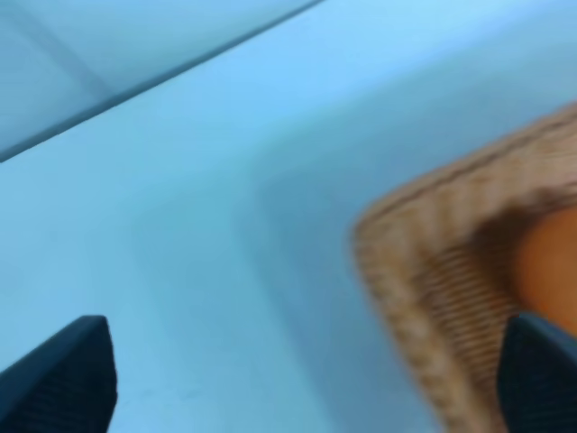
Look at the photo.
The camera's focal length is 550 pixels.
Operator: If we only count the gripper's forward direction, how far is the orange near <549, 271> from the fingertips, in cm? A rough figure will do. Spell it out.
Robot: Nineteen centimetres.
Operator: how far is the orange near <549, 271> off the gripper centerline, left or right, in cm? A rough figure will do. Spell it out.
Robot: Right by fifteen centimetres.
